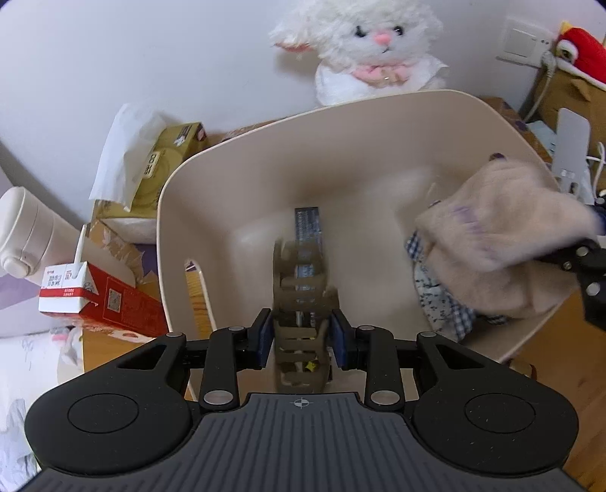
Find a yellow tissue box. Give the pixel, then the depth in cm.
(167,159), 27 cm

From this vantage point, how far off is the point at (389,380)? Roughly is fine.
7 cm

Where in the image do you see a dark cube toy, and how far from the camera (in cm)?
no dark cube toy visible

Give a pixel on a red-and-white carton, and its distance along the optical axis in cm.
(91,291), 16 cm

